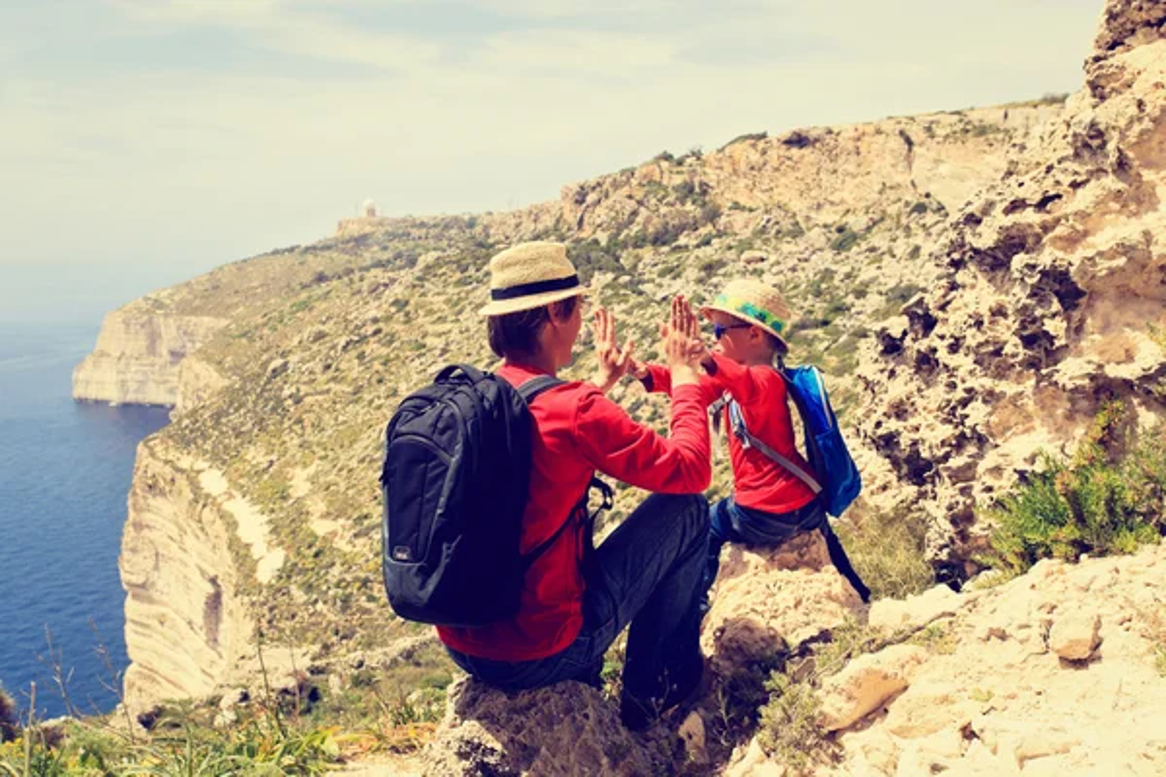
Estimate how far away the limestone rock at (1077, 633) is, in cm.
313.5
